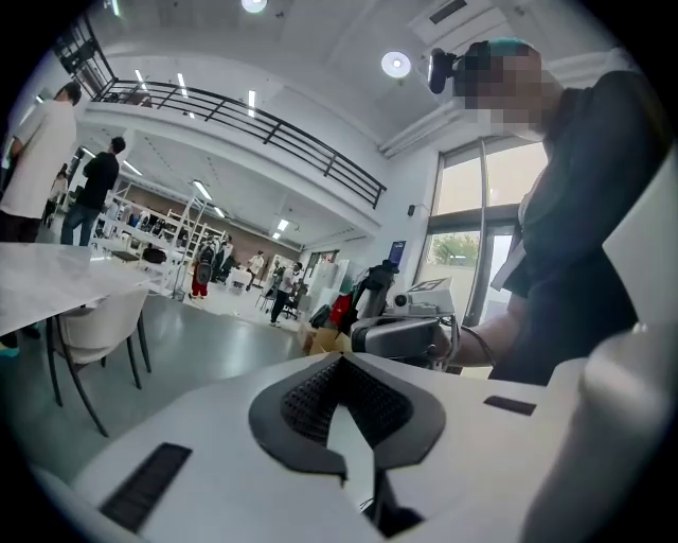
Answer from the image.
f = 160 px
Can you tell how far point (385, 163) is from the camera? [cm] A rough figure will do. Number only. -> 357
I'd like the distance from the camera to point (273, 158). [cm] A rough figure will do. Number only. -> 214
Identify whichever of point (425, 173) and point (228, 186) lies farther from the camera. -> point (228, 186)
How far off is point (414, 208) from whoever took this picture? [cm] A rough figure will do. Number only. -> 251
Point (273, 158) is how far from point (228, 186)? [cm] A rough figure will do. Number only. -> 232
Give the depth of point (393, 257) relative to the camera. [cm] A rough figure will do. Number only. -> 258
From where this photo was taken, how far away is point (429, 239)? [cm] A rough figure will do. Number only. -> 242
